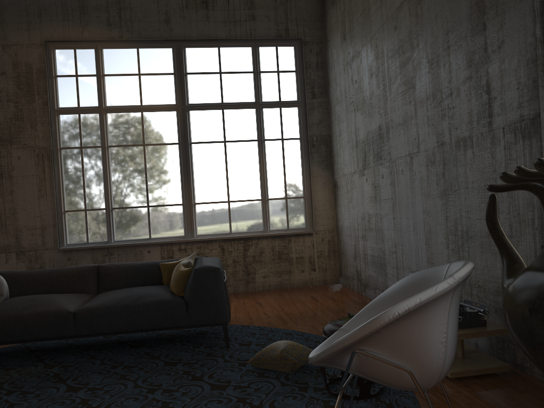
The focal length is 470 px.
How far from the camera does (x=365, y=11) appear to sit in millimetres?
6273

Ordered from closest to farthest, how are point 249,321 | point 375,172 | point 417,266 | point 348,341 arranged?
point 348,341
point 417,266
point 249,321
point 375,172

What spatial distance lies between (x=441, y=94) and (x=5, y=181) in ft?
21.9

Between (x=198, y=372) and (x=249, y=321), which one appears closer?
(x=198, y=372)

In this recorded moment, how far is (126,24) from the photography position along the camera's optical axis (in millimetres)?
7814

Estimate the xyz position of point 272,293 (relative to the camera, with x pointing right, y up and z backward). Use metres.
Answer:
(0.01, -1.23, -7.77)

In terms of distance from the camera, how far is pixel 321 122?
829 centimetres

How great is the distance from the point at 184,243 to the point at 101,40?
362 centimetres

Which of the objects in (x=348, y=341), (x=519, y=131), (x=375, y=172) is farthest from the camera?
(x=375, y=172)

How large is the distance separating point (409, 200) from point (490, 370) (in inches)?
89.8

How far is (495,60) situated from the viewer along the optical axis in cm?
362

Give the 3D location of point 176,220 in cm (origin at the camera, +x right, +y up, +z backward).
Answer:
(-163, -3, -801)

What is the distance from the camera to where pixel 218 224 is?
8.10 metres

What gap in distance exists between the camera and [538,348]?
2.44 m

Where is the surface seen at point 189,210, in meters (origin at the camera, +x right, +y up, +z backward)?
(-1.41, 0.15, -8.02)

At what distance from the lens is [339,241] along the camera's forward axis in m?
8.16

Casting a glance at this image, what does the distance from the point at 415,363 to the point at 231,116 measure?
22.1 ft

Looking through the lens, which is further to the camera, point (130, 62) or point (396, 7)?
point (130, 62)

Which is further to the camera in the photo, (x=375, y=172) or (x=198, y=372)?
(x=375, y=172)

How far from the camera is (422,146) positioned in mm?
4916

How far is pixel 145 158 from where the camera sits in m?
7.92

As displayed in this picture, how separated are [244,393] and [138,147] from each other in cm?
549

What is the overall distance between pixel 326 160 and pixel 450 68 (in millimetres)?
4095
